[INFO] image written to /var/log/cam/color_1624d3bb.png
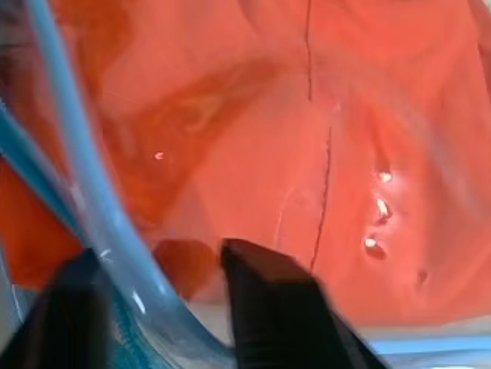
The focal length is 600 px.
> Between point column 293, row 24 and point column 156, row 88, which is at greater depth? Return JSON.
{"value": "point column 293, row 24"}
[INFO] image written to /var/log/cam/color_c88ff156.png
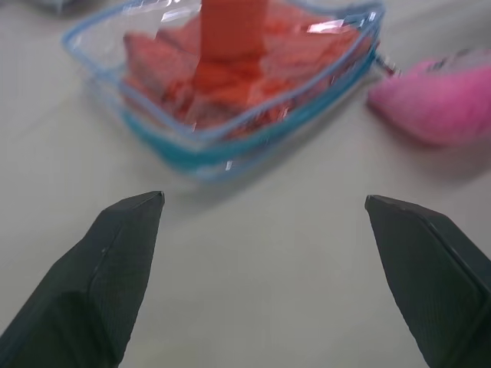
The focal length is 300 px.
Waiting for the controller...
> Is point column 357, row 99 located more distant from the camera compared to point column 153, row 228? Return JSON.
{"value": true}
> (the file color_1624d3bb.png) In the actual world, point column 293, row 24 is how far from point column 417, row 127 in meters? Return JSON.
{"value_m": 0.044}
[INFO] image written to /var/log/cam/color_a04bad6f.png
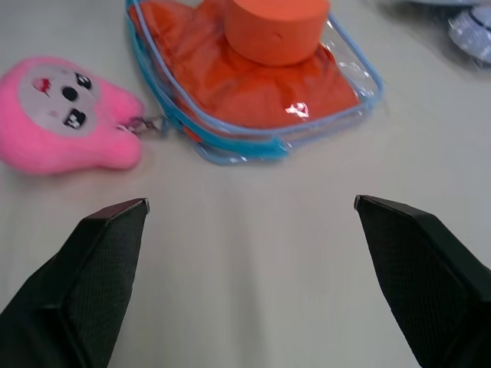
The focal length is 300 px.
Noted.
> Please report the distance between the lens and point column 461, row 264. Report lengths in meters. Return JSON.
{"value_m": 0.060}
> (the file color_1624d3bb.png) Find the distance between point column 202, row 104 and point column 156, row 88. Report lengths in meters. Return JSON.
{"value_m": 0.010}
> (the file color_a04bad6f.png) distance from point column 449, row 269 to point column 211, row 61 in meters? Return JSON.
{"value_m": 0.268}
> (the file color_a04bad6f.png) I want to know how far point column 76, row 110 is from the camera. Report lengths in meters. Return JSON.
{"value_m": 0.200}
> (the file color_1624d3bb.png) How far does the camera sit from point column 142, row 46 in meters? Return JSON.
{"value_m": 0.119}
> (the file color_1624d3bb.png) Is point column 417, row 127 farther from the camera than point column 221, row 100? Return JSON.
{"value": true}
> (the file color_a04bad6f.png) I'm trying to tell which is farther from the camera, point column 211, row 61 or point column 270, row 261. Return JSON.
{"value": "point column 211, row 61"}
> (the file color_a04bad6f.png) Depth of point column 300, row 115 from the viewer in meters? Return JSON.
{"value_m": 0.263}
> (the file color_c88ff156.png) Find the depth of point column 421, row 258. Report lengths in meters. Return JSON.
{"value_m": 0.070}
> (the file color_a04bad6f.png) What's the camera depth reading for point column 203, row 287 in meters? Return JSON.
{"value_m": 0.192}
